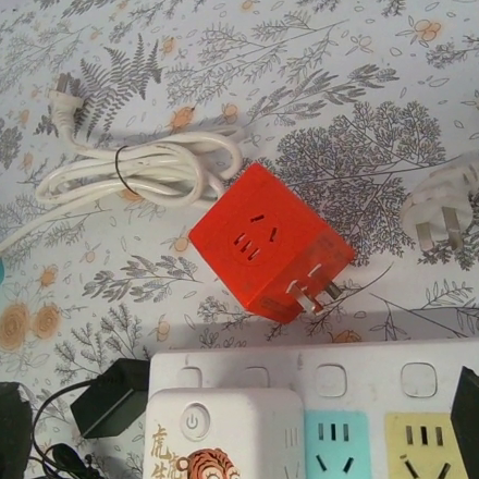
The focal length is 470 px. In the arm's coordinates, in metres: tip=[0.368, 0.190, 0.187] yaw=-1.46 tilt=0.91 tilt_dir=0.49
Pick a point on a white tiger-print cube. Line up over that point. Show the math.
White tiger-print cube: at (224, 444)
Going straight down, the gripper lands at: (390, 418)
Gap right in the image ≈ -0.055 m
Gap up in the image ≈ -0.010 m
Image right, in the arm's axes = (cos(yaw), sin(yaw)) = (cos(-1.46), sin(-1.46)) = (0.111, -0.994)
Image up, in the arm's axes = (-sin(yaw), cos(yaw)) = (0.994, 0.111)
Move = gap right · image right + gap up · image up = -0.055 · (0.111, -0.994) + (-0.010) · (0.994, 0.111) = (-0.016, 0.054) m
New position = tip + move = (0.368, 0.190) + (-0.016, 0.054) = (0.352, 0.244) m
Length of the move = √((-0.016)² + 0.054²) = 0.056 m
Lined up to begin with (within 0.02 m)? 0.056 ≥ 0.02, so no
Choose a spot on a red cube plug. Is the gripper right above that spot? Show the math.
Red cube plug: at (268, 243)
Going straight down, the gripper lands at: (390, 418)
Gap right in the image ≈ -0.045 m
Gap up in the image ≈ 0.083 m
Image right, in the arm's axes = (cos(yaw), sin(yaw)) = (cos(-1.46), sin(-1.46)) = (0.111, -0.994)
Image up, in the arm's axes = (-sin(yaw), cos(yaw)) = (0.994, 0.111)
Move = gap right · image right + gap up · image up = -0.045 · (0.111, -0.994) + 0.083 · (0.994, 0.111) = (0.078, 0.054) m
New position = tip + move = (0.368, 0.190) + (0.078, 0.054) = (0.446, 0.244) m
Length of the move = √(0.078² + 0.054²) = 0.095 m
Lined up (within 0.02 m)? 0.095 ≥ 0.02, so no
